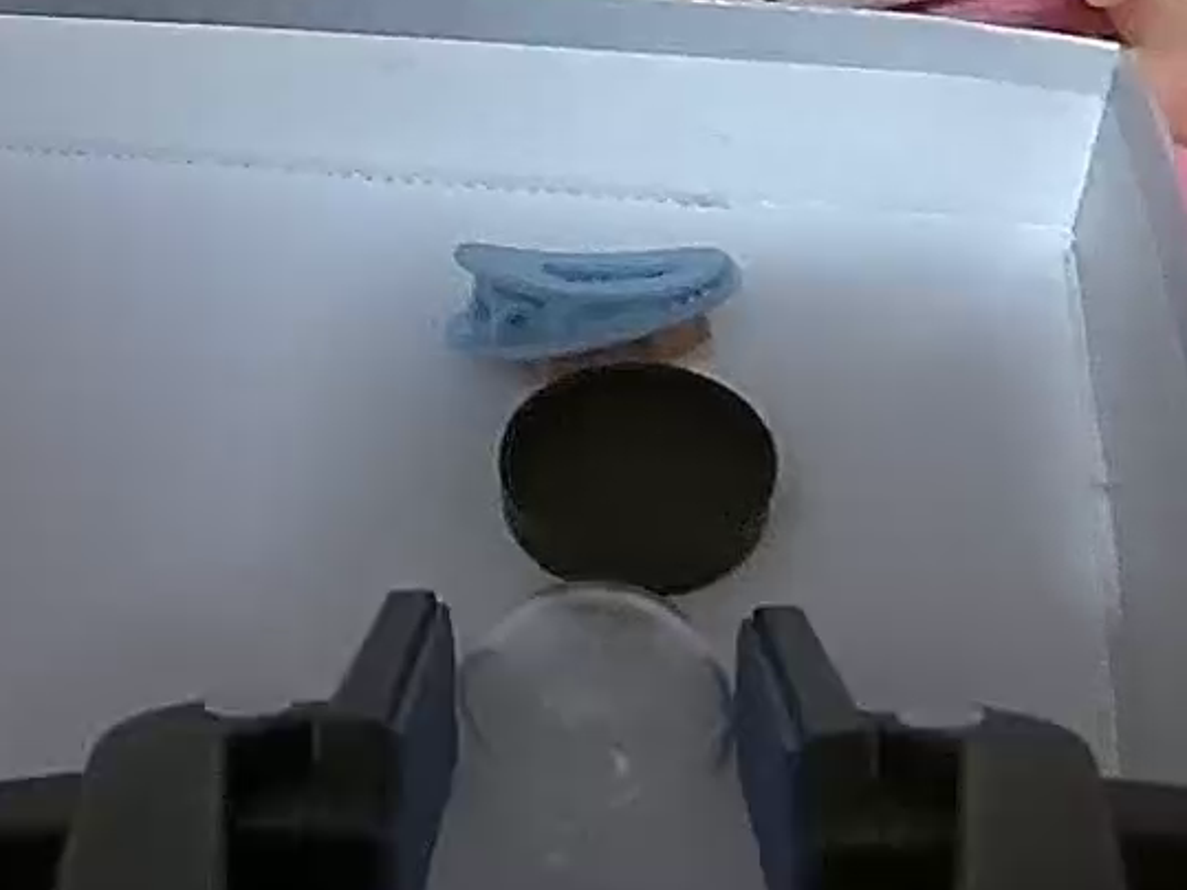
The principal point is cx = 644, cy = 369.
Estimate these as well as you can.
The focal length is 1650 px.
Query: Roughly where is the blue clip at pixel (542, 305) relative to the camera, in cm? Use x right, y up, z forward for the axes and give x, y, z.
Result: (-0.7, -0.8, 21.5)
